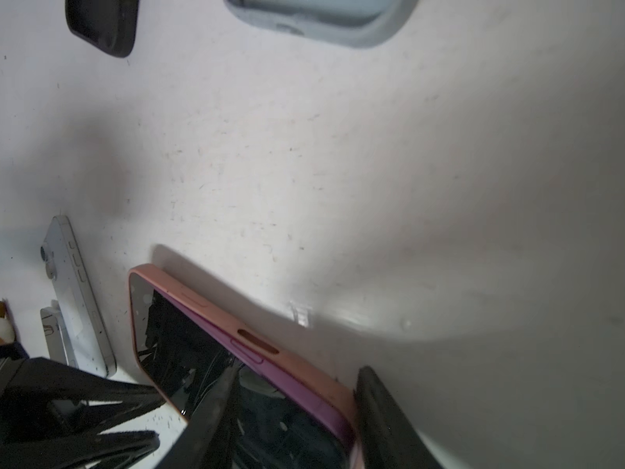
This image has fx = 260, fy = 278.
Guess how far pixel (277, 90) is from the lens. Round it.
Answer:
Roughly 10 centimetres.
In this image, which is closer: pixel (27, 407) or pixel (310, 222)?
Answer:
Pixel (310, 222).
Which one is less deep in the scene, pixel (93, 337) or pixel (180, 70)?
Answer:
Pixel (180, 70).
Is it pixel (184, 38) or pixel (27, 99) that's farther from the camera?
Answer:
Pixel (27, 99).
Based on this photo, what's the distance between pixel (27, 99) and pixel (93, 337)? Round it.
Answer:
Roughly 23 centimetres.
